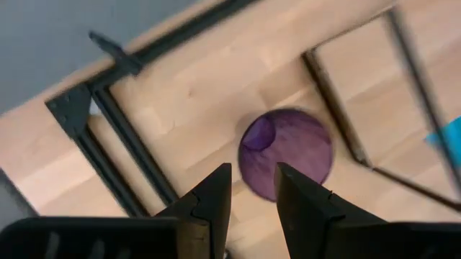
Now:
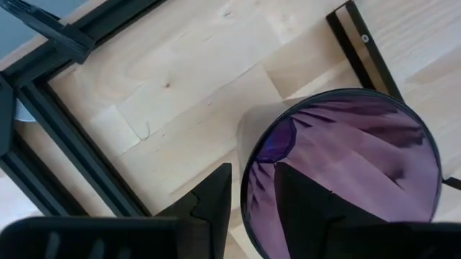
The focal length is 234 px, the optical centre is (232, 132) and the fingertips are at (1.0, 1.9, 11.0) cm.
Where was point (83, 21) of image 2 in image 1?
[138, 49]
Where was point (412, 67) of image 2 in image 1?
[352, 92]
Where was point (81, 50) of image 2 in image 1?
[135, 68]
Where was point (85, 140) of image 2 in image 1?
[131, 129]
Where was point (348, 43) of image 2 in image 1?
[314, 73]
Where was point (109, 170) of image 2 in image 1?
[146, 151]
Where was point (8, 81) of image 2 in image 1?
[88, 87]
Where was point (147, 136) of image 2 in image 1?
[172, 128]
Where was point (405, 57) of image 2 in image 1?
[348, 85]
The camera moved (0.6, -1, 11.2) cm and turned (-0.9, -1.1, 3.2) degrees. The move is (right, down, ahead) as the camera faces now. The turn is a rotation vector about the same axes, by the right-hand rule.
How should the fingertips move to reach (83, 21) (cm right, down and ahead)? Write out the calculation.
Same point in image 1: (138, 49)
Lens distortion: small
With the camera's turn undone = (138, 49) rotated by (0.9, 1.1, -3.2) degrees = (138, 51)
Disparity in x = 138 - 83 = 55 px
Pixels from centre = 138 - 232 = -94 px
Depth = (focal length * move right - pixels from centre * move ahead) / disparity = (234 * 0.6 - (-94) * 11.2) / 55 = (140.4 - (-1052.8)) / 55 = 1193.2 / 55 = 21.7 cm
Right of the camera ~ -14.0 cm
Down from the camera ~ -10.4 cm
Offset = (right, down, depth) - fingertips = (-14.0, -10.4, 21.7) - (1.0, 1.9, 11.0) = (-15.0, -12.3, 10.7) cm
Between the fingers? no
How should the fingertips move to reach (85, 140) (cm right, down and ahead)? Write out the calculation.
Same point in image 1: (131, 129)
Lens distortion: small
With the camera's turn undone = (131, 129) rotated by (0.9, 1.1, -3.2) degrees = (136, 131)
Disparity in x = 136 - 85 = 51 px
Pixels from centre = 136 - 232 = -96 px
Depth = (focal length * move right - pixels from centre * move ahead) / disparity = (234 * 0.6 - (-96) * 11.2) / 51 = (140.4 - (-1075.2)) / 51 = 1215.6 / 51 = 23.8 cm
Right of the camera ~ -15.1 cm
Down from the camera ~ 0.9 cm
Offset = (right, down, depth) - fingertips = (-15.1, 0.9, 23.8) - (1.0, 1.9, 11.0) = (-16.1, -1.0, 12.8) cm
Between the fingers? no
